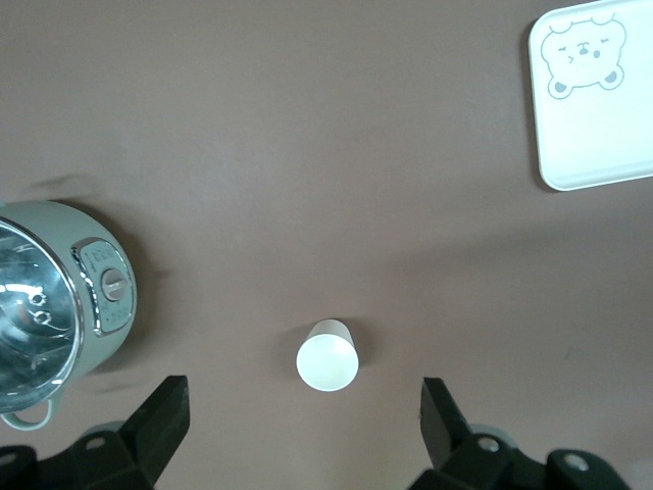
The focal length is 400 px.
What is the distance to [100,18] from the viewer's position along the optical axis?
51.1 centimetres

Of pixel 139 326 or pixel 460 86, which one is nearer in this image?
pixel 460 86

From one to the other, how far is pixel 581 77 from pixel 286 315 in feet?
1.639

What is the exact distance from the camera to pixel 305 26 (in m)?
0.503

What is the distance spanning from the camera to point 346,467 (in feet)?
1.993

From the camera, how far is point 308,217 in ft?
1.787

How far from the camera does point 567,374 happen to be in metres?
0.566

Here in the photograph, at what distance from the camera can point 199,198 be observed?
0.547 meters

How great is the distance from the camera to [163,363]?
591 millimetres

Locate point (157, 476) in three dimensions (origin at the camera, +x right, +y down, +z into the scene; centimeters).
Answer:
(-5.7, 7.5, 12.9)

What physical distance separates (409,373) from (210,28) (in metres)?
0.544

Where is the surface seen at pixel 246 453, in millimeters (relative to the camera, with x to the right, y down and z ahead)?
(-130, 318, 611)

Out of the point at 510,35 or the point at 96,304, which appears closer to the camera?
the point at 96,304

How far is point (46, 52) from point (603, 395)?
0.909 metres

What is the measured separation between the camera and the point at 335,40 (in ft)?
1.654

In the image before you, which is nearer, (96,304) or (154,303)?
(96,304)

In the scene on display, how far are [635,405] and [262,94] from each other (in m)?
0.686
